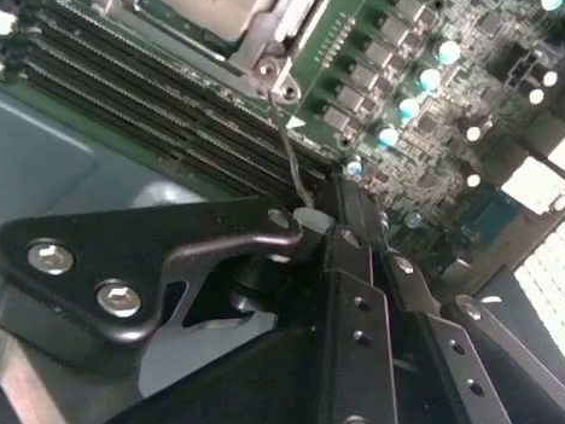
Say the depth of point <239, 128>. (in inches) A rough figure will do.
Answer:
9
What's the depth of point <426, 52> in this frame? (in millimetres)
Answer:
197
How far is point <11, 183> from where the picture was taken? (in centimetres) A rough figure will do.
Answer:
23
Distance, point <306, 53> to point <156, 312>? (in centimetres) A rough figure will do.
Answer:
15
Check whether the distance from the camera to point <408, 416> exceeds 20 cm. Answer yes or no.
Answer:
No
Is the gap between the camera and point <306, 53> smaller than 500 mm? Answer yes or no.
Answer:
Yes
